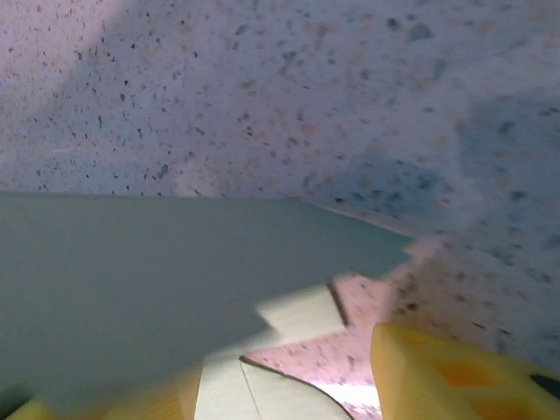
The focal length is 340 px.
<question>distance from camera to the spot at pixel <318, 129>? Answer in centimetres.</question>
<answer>9.8 cm</answer>
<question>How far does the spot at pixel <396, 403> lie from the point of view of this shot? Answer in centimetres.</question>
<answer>7.5 cm</answer>
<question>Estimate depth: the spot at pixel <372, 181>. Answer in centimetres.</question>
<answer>9.2 cm</answer>
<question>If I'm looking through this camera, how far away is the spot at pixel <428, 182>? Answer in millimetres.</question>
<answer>85 mm</answer>
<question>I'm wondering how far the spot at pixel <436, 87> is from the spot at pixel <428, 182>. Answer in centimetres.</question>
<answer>2.3 cm</answer>
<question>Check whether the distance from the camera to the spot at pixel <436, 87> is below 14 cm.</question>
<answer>Yes</answer>
